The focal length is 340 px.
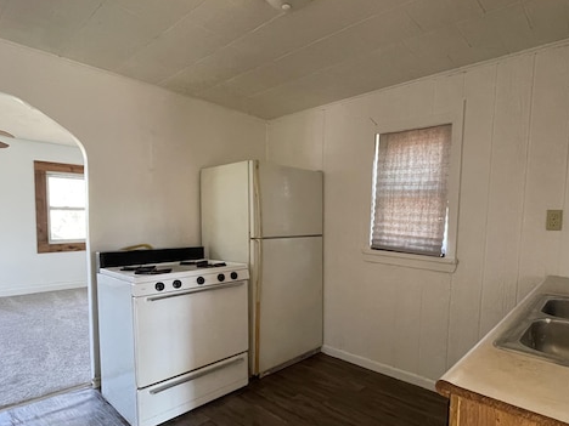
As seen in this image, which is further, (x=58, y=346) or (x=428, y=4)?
(x=58, y=346)

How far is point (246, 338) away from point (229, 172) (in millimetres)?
1295

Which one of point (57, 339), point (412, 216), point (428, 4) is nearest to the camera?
point (428, 4)

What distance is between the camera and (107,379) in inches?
92.6

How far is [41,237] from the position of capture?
5744mm

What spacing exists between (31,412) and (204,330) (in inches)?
46.9

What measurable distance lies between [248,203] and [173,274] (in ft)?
2.57

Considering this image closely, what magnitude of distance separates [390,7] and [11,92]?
2.26m

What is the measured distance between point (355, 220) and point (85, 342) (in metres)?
2.85

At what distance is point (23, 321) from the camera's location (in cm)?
417

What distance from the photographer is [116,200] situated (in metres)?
2.69

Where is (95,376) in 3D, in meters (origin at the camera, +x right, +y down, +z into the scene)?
(-1.35, 1.20, 2.55)

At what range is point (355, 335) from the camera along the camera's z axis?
2.81m

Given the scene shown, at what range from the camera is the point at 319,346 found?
10.1 ft

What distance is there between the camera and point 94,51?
7.80 ft

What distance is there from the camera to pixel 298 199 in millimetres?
2897

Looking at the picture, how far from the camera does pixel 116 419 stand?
2.16 m

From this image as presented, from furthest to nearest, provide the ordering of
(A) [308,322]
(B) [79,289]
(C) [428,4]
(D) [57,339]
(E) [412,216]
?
(B) [79,289], (D) [57,339], (A) [308,322], (E) [412,216], (C) [428,4]

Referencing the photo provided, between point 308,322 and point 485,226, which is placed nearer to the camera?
point 485,226

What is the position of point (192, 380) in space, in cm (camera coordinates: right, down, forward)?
(-58, 110, 221)

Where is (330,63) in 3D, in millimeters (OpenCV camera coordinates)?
(318, -980, 2331)

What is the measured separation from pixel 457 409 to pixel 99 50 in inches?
105

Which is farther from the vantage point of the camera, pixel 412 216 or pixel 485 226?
pixel 412 216
